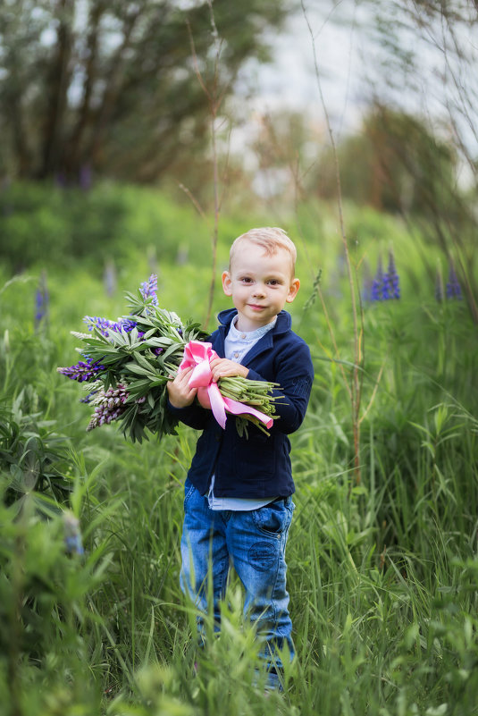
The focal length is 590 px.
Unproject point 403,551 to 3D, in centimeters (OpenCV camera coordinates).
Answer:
(71, 84, 256)

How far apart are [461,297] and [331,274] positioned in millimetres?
2331

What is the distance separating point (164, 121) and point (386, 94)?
7.72 m

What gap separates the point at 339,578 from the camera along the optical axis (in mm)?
2246

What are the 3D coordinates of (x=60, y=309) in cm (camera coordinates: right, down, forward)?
(-148, -40, 488)

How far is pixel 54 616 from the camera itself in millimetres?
1902

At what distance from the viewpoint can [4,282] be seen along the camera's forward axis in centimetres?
486

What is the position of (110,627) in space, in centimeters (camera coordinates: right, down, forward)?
(-46, 96, 211)

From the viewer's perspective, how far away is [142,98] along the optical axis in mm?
9641

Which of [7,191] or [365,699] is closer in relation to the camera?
[365,699]

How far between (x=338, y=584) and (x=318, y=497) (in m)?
0.41

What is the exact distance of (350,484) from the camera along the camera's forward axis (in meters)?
2.79

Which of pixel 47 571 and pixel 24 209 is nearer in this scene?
pixel 47 571

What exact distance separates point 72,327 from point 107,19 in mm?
5936

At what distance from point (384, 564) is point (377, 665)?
0.82m

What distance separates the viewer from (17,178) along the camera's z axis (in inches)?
389

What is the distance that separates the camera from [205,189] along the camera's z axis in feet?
47.6

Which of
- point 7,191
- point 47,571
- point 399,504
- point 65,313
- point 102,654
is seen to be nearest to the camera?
point 47,571

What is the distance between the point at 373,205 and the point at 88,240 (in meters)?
3.94

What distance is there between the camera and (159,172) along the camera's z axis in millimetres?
12953

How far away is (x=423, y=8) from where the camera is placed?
9.43 ft

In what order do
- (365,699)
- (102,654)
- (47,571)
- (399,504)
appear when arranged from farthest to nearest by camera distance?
(399,504) > (102,654) > (365,699) > (47,571)

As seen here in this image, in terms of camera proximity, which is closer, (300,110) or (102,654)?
(102,654)
